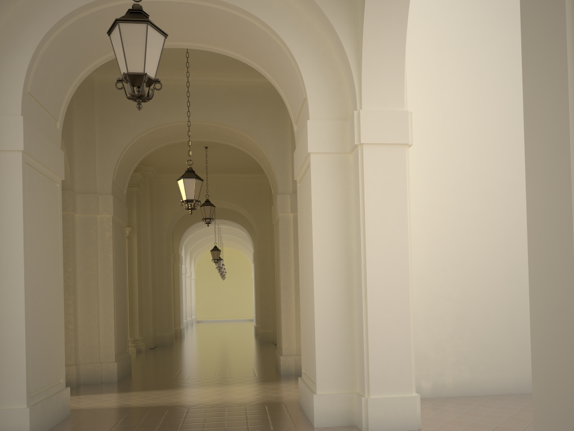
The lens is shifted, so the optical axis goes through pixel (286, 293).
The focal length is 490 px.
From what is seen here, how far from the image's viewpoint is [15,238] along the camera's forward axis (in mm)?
6030

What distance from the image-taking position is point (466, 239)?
8.12m

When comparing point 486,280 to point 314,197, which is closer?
point 314,197

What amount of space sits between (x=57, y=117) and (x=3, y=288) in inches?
111

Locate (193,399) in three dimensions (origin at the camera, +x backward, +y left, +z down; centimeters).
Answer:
(-835, 159, 180)

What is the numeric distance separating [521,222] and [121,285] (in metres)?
8.39

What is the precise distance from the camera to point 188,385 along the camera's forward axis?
977cm

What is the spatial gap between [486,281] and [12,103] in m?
7.35

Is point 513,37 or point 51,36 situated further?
point 513,37

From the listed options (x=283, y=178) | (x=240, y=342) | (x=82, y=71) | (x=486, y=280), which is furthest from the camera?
(x=240, y=342)

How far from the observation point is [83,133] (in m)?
10.4

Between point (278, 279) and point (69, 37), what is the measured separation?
6.30 m

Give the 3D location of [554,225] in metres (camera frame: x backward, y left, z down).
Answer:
(-2.45, -1.33, -0.34)

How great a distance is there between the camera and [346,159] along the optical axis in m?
6.49

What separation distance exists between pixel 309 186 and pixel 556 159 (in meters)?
4.37

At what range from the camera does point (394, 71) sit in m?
6.13

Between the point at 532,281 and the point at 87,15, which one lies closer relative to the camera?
the point at 532,281

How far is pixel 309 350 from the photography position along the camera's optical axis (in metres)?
6.92

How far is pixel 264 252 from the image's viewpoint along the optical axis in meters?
19.4

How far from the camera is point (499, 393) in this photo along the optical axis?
8148 mm

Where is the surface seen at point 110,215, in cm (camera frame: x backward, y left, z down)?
(-1053, 378, -169)

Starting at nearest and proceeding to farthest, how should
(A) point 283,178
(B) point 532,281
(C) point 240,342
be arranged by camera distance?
(B) point 532,281 < (A) point 283,178 < (C) point 240,342

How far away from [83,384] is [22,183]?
542 centimetres
